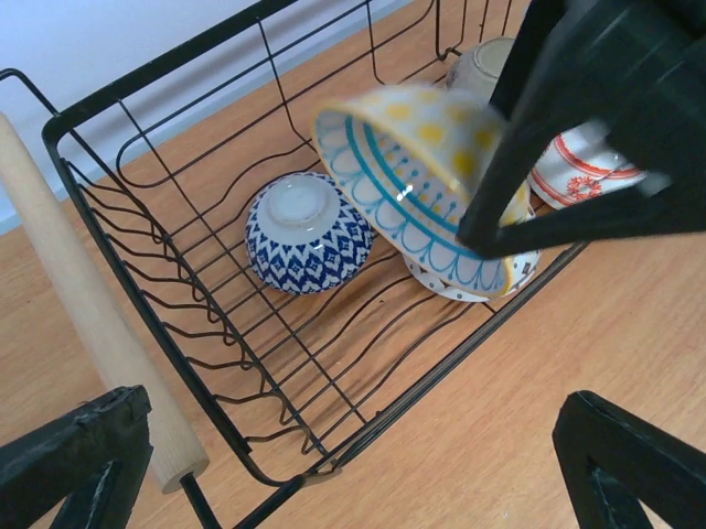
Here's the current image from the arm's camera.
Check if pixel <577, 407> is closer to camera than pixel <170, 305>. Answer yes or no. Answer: Yes
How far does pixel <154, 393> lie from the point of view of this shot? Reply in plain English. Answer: Close to 16 cm.
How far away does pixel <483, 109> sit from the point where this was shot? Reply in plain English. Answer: I'd say 18 cm.
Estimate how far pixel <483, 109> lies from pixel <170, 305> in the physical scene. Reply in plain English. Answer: Around 33 cm.
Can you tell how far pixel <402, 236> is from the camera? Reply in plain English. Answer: 27 cm, roughly.
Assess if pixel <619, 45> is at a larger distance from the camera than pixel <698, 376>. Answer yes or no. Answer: No
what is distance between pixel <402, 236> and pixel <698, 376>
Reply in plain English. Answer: It's about 27 cm.
